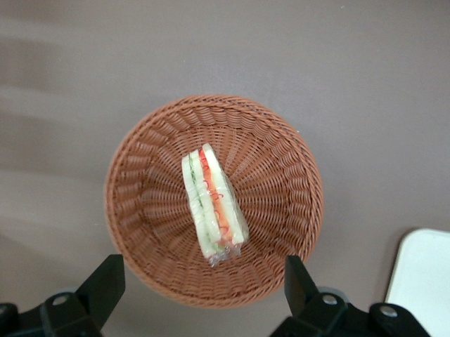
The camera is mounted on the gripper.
which vertical way in the frame should the gripper move to stay clear of the cream-beige tray at 422,281?
up
Horizontal position check: is the round reddish-brown basket at 140,182 right or left of the cream-beige tray at 422,281 in the image?
left
Is the round reddish-brown basket at 140,182 positioned on the right or on the left of the sandwich, as seen in the image?
left
